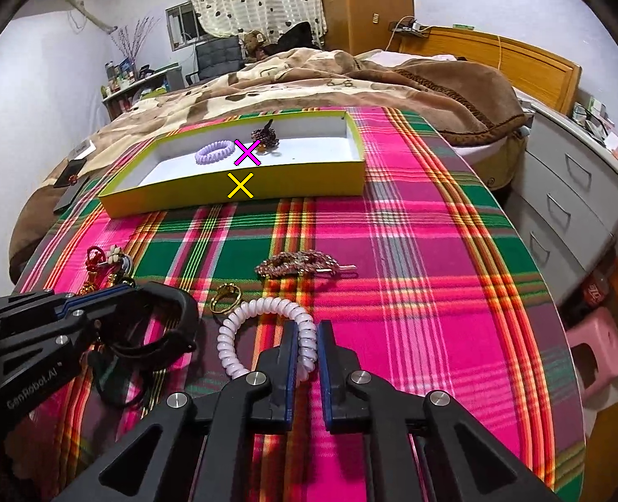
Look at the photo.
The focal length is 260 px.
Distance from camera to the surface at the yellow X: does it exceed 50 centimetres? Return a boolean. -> False
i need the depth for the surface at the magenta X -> 28.7 centimetres.
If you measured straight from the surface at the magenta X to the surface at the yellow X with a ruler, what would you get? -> 10.6 centimetres.
